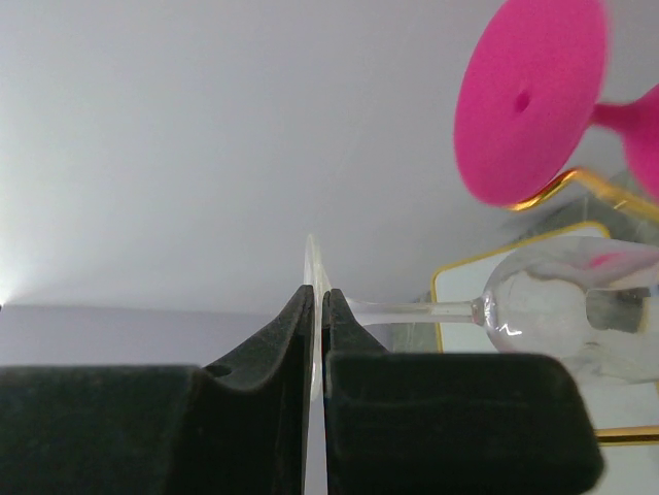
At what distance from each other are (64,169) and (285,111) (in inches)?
10.37

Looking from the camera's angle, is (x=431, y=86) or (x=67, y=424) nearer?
(x=67, y=424)

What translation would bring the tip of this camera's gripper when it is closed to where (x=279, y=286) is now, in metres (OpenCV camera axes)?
(-0.114, 0.067, 0.672)

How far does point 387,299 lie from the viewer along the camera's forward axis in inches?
36.40

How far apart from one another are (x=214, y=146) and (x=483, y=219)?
0.361 meters

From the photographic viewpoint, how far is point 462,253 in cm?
66.6

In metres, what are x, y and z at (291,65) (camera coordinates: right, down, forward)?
(-0.035, -0.137, 0.308)

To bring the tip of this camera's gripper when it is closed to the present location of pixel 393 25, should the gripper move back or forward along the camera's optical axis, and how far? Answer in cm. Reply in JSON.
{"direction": "forward", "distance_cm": 12.7}

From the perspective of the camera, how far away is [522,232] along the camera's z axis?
1.914ft

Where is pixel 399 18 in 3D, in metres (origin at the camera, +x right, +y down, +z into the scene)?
(0.042, -0.153, 0.272)

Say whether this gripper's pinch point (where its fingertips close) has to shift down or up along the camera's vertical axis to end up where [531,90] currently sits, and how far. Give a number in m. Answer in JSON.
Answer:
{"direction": "up", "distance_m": 0.066}

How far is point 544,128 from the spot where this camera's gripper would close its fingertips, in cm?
8.9

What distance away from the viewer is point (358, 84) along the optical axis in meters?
0.328

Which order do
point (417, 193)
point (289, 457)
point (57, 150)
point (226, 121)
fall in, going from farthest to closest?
point (417, 193), point (57, 150), point (226, 121), point (289, 457)

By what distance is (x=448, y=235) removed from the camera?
602 millimetres

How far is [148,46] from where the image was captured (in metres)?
0.290

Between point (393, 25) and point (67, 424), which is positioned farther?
point (393, 25)

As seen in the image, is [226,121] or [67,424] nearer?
[67,424]

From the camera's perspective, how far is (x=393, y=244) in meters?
0.636

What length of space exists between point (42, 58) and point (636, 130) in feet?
1.230

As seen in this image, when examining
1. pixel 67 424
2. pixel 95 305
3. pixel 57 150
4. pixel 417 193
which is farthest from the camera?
pixel 95 305

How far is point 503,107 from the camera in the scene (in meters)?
0.143

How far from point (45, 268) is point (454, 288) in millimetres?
701

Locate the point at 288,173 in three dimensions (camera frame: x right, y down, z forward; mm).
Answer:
(-54, -78, 450)

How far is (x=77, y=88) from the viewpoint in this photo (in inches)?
12.84

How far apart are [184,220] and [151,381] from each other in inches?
21.73

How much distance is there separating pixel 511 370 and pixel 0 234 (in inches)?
29.37
